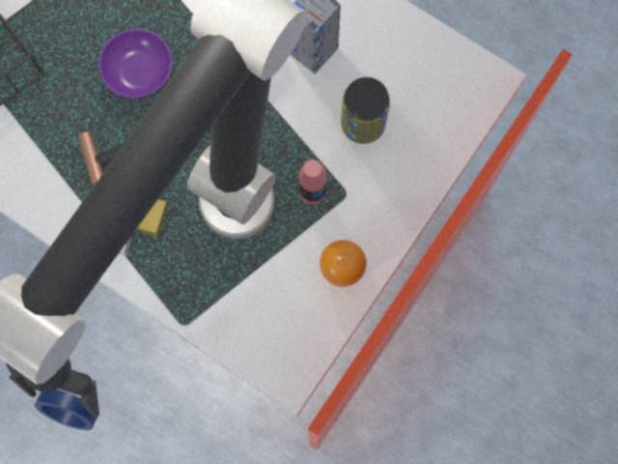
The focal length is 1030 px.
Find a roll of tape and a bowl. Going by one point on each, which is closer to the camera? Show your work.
Roll of tape: pixel (61, 415), depth ≈ 166.6 cm
Bowl: pixel (135, 63), depth ≈ 193.1 cm
Depths: 166.6 < 193.1
Closer: roll of tape
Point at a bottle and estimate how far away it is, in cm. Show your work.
Position in the image: (313, 182)
Edge pixels: (299, 181), (325, 181)
Size in pixels = 325 − 299 = 26 px
Real size ≈ 4.5 cm
Distance = focal length × real size ÷ size in pixels = 1030 × 4.5 ÷ 26 = 178.3 cm
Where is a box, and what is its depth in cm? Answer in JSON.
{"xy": [318, 33], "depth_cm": 176.7}
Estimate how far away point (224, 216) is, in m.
1.824
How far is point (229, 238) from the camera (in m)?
1.856
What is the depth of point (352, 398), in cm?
252.8
